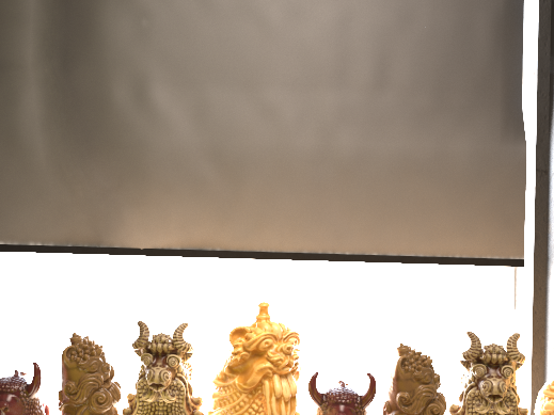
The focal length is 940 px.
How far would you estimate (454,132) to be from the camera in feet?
12.2

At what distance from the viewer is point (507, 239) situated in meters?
3.71

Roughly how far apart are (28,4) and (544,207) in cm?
218

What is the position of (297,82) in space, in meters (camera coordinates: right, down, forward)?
(0.08, -0.49, 3.72)

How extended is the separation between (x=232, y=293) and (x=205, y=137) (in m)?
0.70

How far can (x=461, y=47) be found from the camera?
373 cm

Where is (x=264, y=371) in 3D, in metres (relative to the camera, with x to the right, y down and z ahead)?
(-0.04, 0.52, 2.97)

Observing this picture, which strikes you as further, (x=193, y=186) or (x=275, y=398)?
(x=193, y=186)

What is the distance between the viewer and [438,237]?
371 cm

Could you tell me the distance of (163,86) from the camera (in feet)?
12.1

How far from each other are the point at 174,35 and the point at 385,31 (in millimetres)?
832

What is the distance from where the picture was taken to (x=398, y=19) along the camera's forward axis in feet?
12.2

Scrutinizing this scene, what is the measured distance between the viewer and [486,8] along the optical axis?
3.73 meters

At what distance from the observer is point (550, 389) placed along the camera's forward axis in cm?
307

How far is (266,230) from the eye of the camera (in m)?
3.70

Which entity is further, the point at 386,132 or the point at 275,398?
the point at 386,132

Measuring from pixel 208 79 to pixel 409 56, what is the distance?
793mm

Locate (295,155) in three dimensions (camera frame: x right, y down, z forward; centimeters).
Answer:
(7, -21, 370)

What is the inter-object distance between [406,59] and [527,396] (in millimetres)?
1403

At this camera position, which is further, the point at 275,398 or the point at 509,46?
the point at 509,46

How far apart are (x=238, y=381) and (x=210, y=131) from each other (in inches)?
43.6
